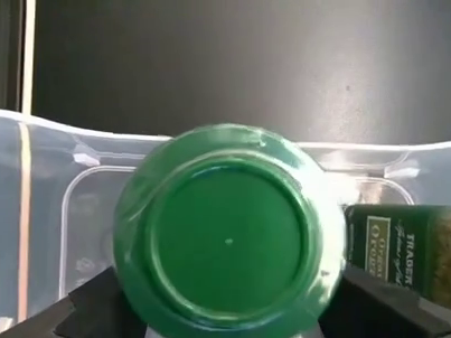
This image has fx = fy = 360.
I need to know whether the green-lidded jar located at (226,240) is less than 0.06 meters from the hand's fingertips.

Yes

